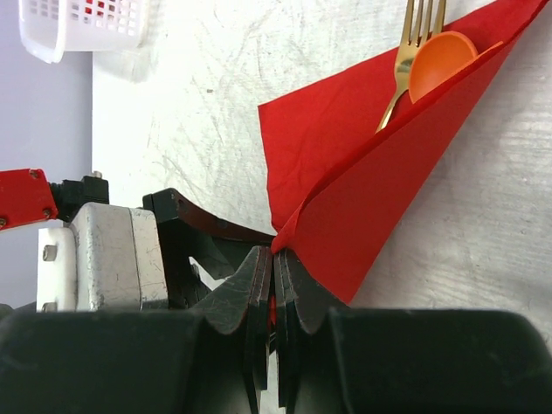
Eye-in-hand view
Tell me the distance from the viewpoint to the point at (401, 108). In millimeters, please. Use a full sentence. The estimated depth of the point at (401, 108) from the camera is 204mm.
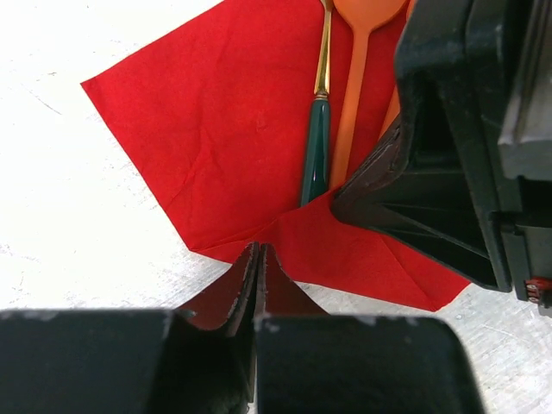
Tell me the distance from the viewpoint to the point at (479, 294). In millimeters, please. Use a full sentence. The estimated depth of the point at (479, 294) from the camera is 192mm.
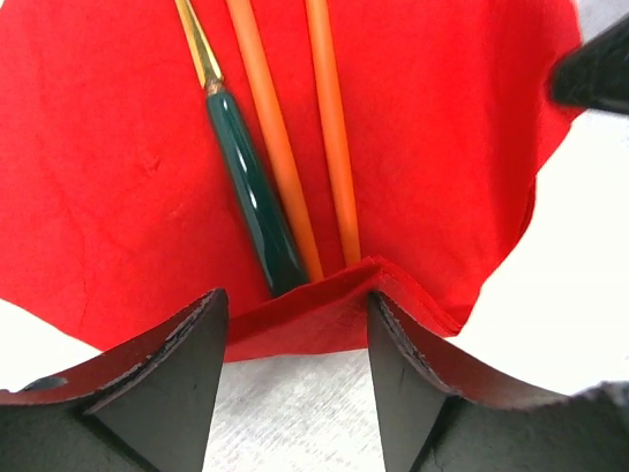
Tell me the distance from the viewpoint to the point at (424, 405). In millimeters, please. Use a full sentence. The estimated depth of the point at (424, 405) from the camera is 74mm.
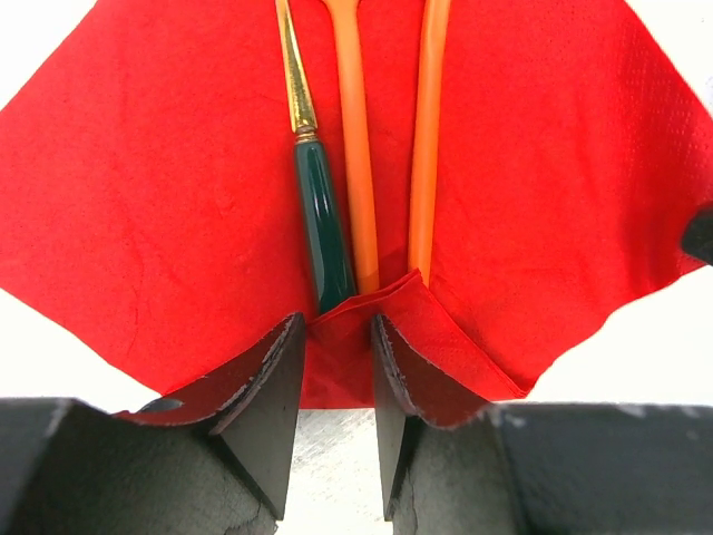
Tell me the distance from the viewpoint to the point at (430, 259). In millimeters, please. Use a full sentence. The estimated depth of the point at (430, 259) from the camera is 154mm.
